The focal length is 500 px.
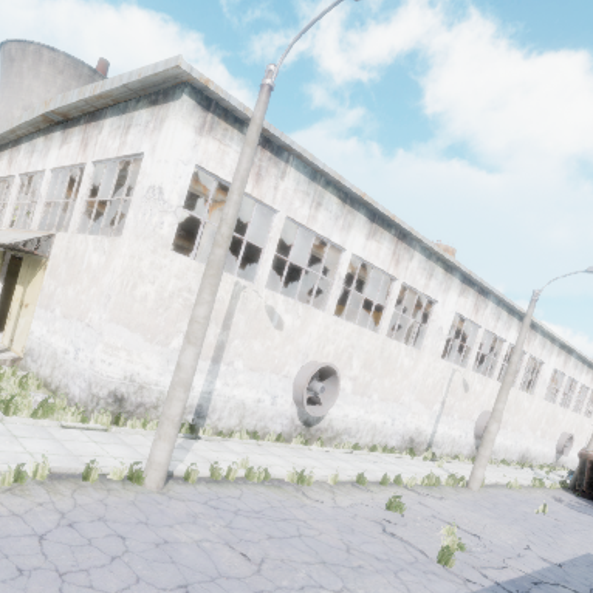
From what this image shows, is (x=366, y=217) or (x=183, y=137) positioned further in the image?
(x=366, y=217)

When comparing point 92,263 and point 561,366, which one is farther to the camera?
point 561,366

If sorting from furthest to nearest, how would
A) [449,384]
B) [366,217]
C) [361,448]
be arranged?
[449,384], [361,448], [366,217]

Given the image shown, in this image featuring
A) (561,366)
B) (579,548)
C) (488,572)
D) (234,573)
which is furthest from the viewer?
(561,366)

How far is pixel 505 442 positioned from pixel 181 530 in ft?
111

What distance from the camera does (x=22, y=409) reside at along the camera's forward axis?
11.6 m

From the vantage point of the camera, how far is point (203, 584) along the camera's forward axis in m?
6.56

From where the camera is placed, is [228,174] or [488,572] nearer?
[488,572]

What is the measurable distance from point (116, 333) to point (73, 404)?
9.38 ft

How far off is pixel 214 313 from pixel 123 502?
8162 millimetres

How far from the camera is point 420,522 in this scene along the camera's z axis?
44.7 ft

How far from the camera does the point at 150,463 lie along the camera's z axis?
9.59m

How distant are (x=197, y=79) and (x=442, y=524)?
14.1 m

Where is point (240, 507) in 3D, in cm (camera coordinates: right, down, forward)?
(-122, 459, 1028)

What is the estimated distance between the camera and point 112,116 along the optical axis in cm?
1695

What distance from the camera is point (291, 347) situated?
18.9 m

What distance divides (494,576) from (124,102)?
17.1 m

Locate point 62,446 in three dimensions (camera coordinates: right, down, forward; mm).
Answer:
(-5333, 3409, 10328)

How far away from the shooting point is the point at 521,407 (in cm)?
3777

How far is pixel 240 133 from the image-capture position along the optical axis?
15.8m

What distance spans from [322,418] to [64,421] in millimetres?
11770

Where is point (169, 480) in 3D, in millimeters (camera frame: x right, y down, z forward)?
(-2853, 4136, 10437)

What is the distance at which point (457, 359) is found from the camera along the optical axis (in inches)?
2551
